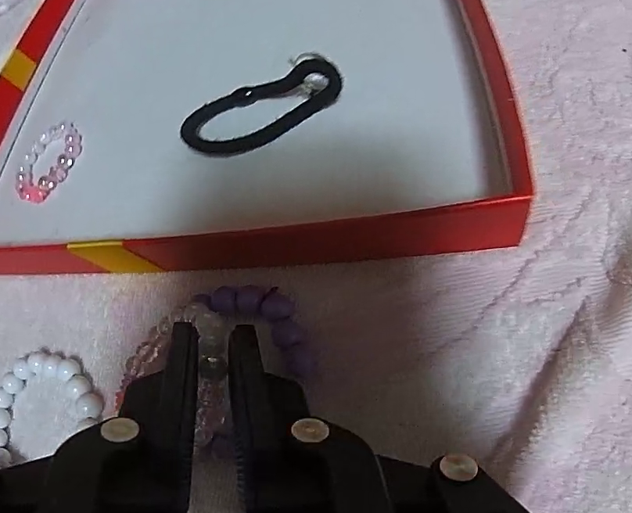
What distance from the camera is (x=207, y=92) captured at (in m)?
0.203

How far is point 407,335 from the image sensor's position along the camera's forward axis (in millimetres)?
142

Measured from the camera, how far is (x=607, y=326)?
12.0 cm

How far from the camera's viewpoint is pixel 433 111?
0.552 ft

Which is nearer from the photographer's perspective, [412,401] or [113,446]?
[113,446]

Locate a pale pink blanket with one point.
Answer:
[628, 145]

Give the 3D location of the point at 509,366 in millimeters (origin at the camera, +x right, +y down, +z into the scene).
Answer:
(57, 32, 129)

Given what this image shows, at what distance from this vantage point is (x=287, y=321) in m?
0.152

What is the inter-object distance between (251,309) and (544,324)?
0.306ft

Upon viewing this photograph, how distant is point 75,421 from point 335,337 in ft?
0.338

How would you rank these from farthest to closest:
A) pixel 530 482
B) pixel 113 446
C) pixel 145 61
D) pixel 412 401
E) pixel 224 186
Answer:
pixel 145 61, pixel 224 186, pixel 412 401, pixel 530 482, pixel 113 446

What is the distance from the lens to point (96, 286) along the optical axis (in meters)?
0.181

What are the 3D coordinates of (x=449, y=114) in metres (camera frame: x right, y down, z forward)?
(0.050, -0.050, 0.166)

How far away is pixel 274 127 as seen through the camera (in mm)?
180

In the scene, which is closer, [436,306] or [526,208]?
[526,208]

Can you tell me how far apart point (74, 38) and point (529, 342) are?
1.046 feet

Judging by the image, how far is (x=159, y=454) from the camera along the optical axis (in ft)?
0.255

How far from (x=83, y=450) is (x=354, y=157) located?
131mm
